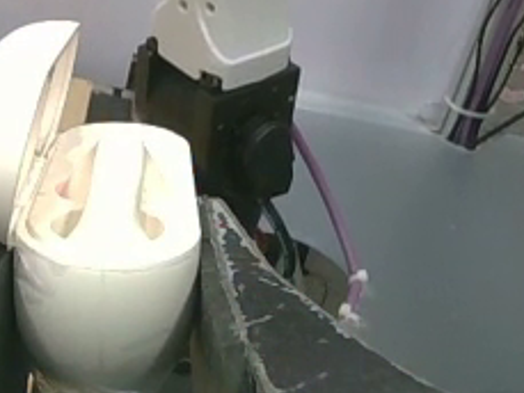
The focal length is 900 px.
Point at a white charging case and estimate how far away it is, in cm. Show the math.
Position in the image: (92, 202)
Opposite edges: (3, 43), (168, 364)
Size in pixels = √((168 - 3)² + (364 - 43)²) = 361 px
Real size ≈ 5.1 cm
Depth = focal length × real size / size in pixels = 900 × 5.1 / 361 = 12.7 cm
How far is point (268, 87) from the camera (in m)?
0.47
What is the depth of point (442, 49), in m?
0.80
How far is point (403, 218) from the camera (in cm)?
66.2
